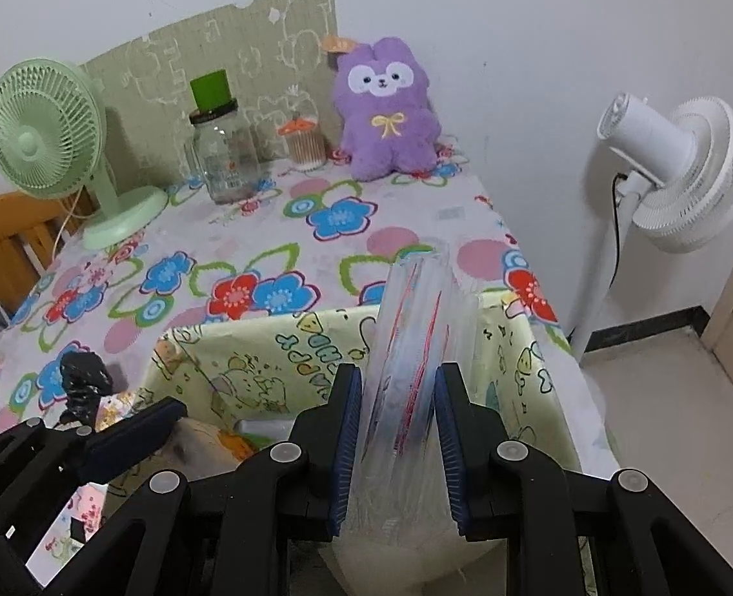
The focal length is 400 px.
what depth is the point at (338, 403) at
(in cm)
10.0 cm

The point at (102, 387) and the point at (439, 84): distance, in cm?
61.5 cm

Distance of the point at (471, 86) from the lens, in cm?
56.8 cm

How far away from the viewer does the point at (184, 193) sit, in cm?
60.9 cm

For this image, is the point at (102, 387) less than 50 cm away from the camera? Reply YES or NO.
YES

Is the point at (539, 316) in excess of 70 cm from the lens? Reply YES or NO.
NO

